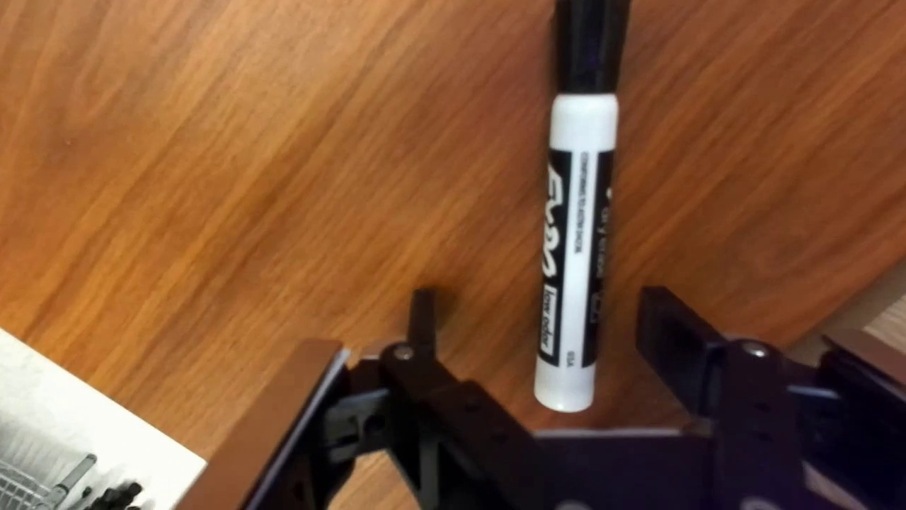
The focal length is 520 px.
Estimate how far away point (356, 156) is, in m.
0.147
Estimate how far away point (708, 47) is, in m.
0.132
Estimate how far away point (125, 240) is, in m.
0.161
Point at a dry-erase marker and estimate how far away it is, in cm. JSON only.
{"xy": [570, 171], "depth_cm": 13.4}
